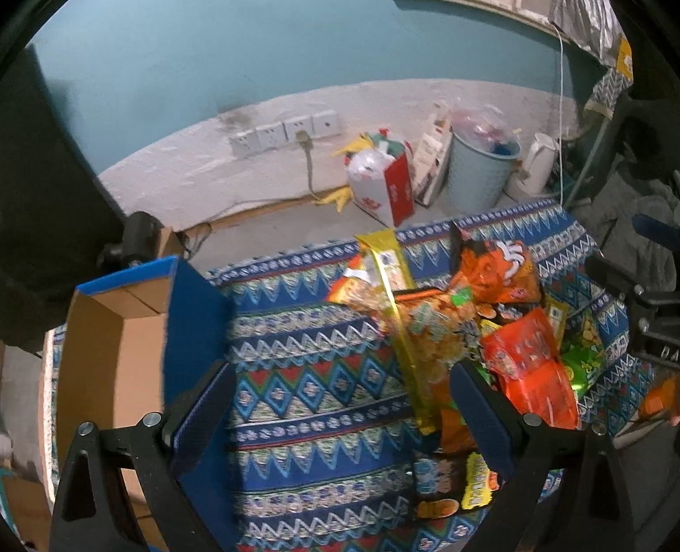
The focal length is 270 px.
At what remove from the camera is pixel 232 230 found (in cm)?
94.0

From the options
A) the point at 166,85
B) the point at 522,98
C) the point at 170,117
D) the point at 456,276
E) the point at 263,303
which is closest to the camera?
the point at 456,276

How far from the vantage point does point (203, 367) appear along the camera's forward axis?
0.24 m

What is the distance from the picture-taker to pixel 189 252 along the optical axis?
90.5cm

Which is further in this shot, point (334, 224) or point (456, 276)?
point (334, 224)

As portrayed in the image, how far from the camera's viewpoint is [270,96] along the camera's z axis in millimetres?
628

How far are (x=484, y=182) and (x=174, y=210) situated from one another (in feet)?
3.52

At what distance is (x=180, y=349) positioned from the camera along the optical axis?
0.20 metres

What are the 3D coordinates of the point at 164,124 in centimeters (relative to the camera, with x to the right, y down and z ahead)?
(-51.7, -45.0, 58.6)

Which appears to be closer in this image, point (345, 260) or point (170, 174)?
point (345, 260)

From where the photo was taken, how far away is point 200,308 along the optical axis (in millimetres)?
257

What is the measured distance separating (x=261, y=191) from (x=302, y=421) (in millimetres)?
817

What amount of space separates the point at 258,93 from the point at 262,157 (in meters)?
0.22

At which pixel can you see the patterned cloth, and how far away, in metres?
(308,385), 0.278 metres

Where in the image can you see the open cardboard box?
(117,341)

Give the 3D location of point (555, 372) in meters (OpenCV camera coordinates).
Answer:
(0.228, 0.100, 0.207)

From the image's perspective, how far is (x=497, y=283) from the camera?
260 millimetres

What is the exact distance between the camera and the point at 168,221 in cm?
87.2

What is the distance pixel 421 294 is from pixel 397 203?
2.008 ft
